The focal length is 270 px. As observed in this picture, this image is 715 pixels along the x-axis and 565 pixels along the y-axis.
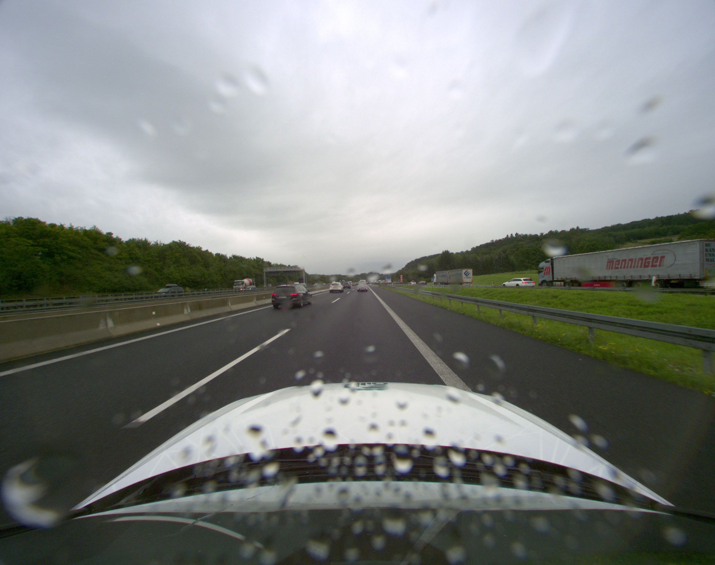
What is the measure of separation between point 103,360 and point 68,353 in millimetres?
1586

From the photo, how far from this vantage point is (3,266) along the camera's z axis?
110 ft

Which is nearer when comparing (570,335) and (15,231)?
(570,335)

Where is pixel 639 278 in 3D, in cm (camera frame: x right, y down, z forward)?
(2512, -22, 2426)

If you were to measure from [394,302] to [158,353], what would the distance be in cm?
1553

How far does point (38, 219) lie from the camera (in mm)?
44895

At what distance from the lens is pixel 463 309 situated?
13242 mm

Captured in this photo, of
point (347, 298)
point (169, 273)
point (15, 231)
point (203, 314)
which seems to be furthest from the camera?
point (169, 273)

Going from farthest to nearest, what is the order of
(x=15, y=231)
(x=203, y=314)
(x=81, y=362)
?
(x=15, y=231), (x=203, y=314), (x=81, y=362)

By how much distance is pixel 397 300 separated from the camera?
71.4 feet

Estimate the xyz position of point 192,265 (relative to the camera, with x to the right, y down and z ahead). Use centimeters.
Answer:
(-4663, -407, 7328)

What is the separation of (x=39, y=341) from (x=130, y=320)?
2.44 meters

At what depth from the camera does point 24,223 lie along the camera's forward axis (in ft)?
132

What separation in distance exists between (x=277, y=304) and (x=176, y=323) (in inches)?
213

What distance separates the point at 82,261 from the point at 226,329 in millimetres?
57598

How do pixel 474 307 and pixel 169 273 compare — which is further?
pixel 169 273

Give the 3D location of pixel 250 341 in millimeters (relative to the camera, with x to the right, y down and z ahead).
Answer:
(-2981, 1580, 7129)

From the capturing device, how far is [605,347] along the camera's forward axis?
511 centimetres

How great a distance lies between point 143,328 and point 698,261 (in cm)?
3486

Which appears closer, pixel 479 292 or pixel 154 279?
pixel 479 292

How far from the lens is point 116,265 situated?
166ft

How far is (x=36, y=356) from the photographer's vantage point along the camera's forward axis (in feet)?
19.6

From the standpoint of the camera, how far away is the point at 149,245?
66579mm
